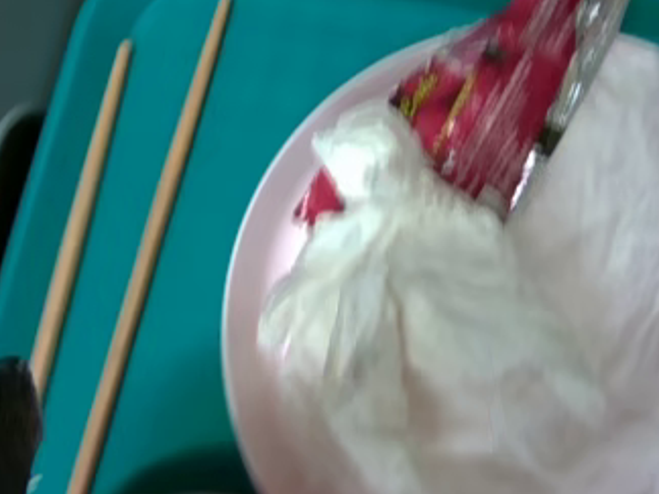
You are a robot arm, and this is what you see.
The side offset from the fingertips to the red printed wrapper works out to 4 cm right.
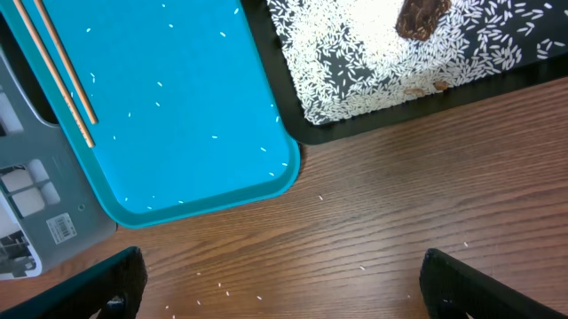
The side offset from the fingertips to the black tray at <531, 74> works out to 19 cm right.
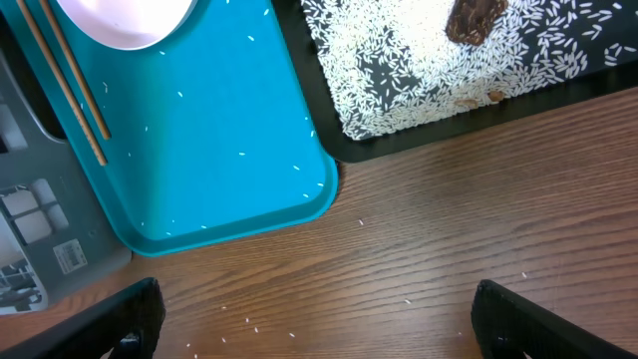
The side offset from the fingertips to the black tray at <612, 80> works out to 19 cm right.
